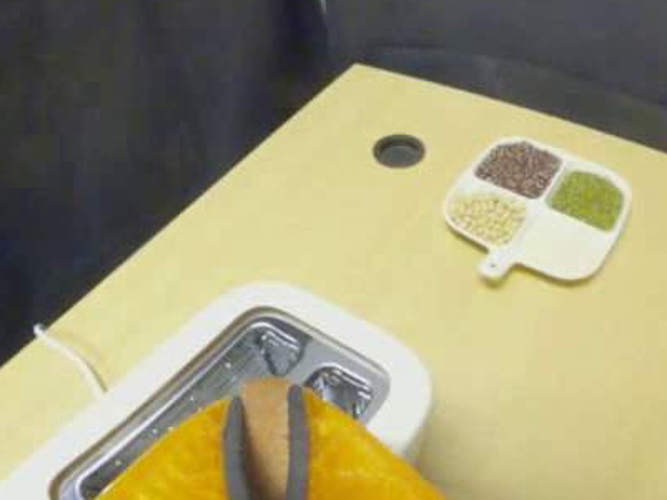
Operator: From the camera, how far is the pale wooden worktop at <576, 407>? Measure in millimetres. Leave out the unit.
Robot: 359
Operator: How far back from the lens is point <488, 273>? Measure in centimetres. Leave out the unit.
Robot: 44.1
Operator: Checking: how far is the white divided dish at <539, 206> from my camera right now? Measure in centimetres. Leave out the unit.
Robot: 47.2
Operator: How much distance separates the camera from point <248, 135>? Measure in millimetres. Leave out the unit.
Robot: 820
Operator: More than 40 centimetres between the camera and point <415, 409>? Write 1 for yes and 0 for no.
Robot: 0
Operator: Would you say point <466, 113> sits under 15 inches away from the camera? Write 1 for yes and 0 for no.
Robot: 0
